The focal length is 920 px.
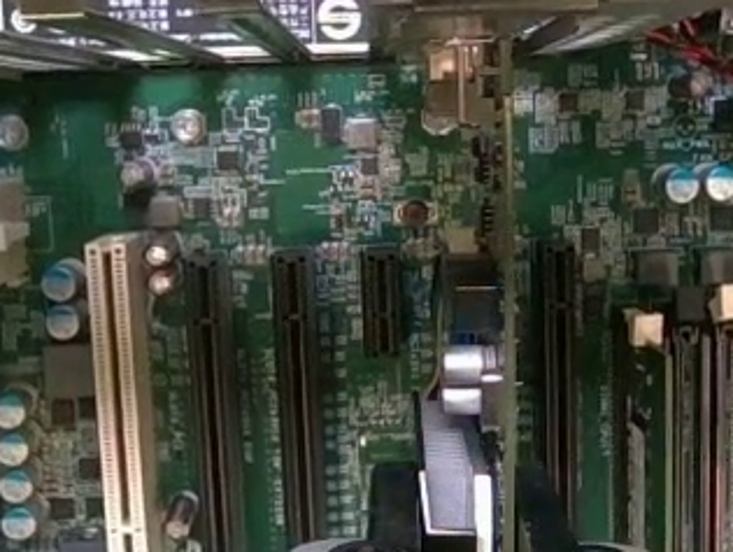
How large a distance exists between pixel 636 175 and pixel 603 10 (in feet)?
0.370

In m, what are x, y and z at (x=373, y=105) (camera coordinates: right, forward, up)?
(0.002, 0.213, 0.040)

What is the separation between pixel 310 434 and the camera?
0.224m

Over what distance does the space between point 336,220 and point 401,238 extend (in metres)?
0.016

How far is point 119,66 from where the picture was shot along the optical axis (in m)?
0.208

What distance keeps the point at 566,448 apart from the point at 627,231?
0.055 metres

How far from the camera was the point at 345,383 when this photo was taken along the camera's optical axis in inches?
8.84

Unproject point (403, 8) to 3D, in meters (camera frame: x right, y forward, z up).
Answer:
(0.004, 0.106, 0.031)

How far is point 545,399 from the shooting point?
0.222 metres

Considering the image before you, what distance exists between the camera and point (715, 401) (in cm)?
22.2

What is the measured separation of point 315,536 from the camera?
0.752 ft

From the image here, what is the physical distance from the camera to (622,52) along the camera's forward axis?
21.1 cm

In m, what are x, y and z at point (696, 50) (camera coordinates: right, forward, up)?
(0.071, 0.192, 0.049)

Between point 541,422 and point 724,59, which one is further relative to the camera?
point 541,422

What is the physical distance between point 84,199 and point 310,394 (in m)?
0.071

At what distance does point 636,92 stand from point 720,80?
0.064ft

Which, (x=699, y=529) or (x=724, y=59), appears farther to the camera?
(x=699, y=529)

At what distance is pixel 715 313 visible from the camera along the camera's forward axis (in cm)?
20.5

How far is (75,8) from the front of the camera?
10.5 cm

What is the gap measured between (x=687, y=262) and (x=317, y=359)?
0.302ft
